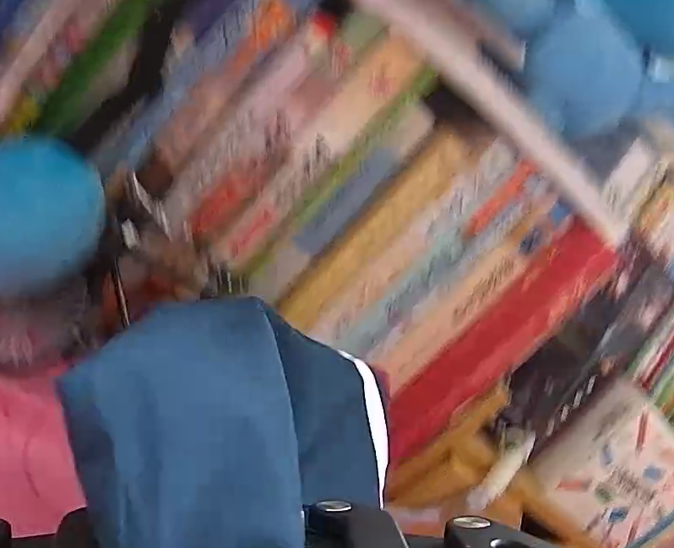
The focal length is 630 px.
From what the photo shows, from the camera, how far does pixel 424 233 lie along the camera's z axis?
33.9cm

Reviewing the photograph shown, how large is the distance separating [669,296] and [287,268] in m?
0.272

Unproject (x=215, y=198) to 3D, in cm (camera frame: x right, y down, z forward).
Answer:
(-5.9, -3.7, 30.5)

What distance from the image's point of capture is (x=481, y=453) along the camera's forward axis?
36.6 cm

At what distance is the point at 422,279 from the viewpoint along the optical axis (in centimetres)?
34.8

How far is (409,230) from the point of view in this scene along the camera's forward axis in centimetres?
34.0

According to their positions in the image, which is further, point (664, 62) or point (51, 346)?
point (664, 62)

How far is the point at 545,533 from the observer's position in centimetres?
40.7

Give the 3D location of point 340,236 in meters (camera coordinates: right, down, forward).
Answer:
(0.002, -0.020, 0.344)

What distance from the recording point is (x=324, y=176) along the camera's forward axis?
1.030 feet

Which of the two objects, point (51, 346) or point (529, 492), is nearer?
point (51, 346)

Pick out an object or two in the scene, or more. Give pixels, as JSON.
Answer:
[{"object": "jacket", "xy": [202, 431]}]

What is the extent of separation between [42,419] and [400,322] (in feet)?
0.655

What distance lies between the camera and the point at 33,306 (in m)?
0.263

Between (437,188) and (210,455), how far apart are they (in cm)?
26.4

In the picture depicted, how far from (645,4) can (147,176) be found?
278 millimetres

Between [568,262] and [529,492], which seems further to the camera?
[529,492]

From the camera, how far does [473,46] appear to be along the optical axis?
290 mm
